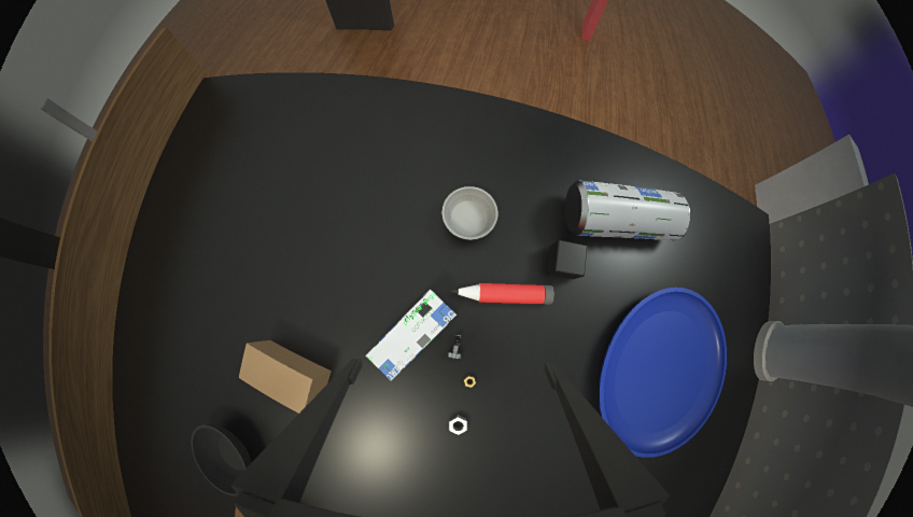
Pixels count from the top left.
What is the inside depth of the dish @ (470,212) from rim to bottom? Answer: 1.6 centimeters.
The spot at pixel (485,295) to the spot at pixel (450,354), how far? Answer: 6.2 centimeters.
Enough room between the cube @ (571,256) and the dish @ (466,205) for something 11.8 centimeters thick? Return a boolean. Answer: False
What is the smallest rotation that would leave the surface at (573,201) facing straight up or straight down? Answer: 90°.
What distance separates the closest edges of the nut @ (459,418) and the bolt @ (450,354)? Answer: 5.7 centimeters.
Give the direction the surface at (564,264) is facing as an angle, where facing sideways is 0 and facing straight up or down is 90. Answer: 90°.
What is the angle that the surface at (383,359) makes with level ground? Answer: 0°.
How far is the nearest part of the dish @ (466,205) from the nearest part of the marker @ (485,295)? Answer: 4.0 centimeters.
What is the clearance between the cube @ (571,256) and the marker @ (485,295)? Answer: 1.1 centimeters.
